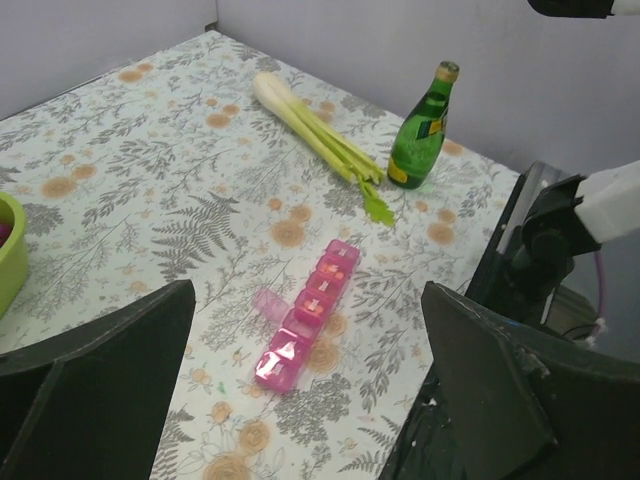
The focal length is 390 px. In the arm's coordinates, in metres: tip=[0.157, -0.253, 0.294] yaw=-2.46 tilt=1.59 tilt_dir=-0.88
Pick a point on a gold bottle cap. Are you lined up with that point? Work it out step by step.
Gold bottle cap: pixel (447, 70)
Going straight down, the gripper lands at: (264, 459)
Gap right in the picture ≈ 0.180 m
Gap up in the picture ≈ 0.398 m
Picture right, in the arm's axes = (cos(yaw), sin(yaw)) = (cos(-2.46), sin(-2.46)) = (-0.777, -0.630)
Picture up, in the arm's axes = (-sin(yaw), cos(yaw)) = (0.630, -0.777)
Move = gap right × picture right + gap up × picture up = 0.180 × (-0.777, -0.630) + 0.398 × (0.630, -0.777) = (0.111, -0.423) m
Target = tip + move = (0.157, -0.253) + (0.111, -0.423) = (0.268, -0.676) m
Distance to move = √(0.111² + (-0.423)²) = 0.437 m
Lined up (within 0.02 m)? 0.437 ≥ 0.02, so no
